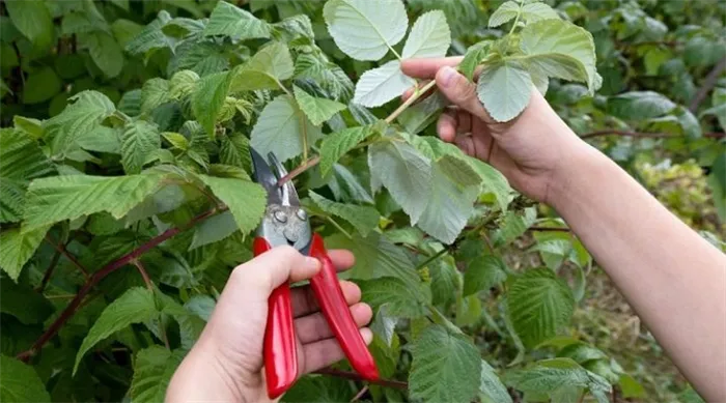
Q1. Whats the length of the green leaf at (84, 197)
Report lengths in inches.
A1. I'd say 4 inches.

Q2. Please, the length of the red shear handle at (278, 336)? Report lengths in inches.
A2. Probably 5 inches.

Q3. how wide is the red shear handle at (278, 336), more than 2 inches?
A3. no

